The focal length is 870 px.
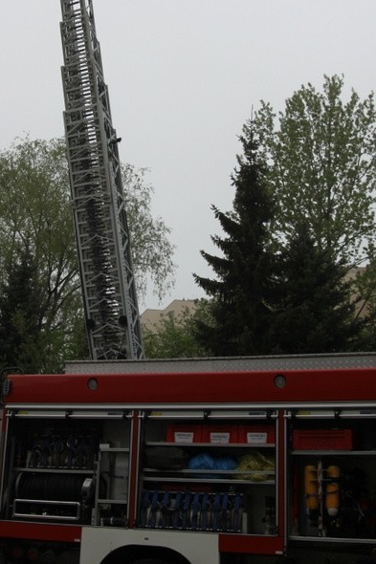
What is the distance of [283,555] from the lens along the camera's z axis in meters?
8.34

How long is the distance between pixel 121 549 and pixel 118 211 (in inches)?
401

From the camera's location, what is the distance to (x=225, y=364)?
9.12 m

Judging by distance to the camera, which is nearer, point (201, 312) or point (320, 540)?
point (320, 540)

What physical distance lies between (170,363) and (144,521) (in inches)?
63.5

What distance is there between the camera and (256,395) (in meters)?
8.70

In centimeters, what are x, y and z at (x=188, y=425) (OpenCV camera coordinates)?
(1, 147, 900)

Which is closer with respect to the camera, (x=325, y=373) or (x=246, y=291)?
(x=325, y=373)

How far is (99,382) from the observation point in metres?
9.33

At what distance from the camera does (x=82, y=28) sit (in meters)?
18.5

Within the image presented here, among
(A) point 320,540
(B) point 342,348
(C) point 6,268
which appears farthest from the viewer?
(C) point 6,268

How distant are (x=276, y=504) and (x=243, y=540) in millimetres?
460

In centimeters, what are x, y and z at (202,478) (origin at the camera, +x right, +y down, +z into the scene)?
(14, 197, 890)

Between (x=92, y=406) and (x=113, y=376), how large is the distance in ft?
1.29

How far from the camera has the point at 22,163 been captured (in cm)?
3306

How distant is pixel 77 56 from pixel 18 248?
14.0 m

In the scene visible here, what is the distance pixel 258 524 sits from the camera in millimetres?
8637

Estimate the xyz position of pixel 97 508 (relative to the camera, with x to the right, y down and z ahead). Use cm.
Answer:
(-95, 234, 915)

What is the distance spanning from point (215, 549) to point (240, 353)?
605 inches

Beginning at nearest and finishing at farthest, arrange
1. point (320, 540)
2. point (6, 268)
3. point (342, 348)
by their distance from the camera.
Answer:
point (320, 540) → point (342, 348) → point (6, 268)

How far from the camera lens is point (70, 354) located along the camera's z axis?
27386mm

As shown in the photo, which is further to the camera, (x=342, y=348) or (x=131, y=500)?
(x=342, y=348)

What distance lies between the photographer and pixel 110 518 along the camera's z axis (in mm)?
9087
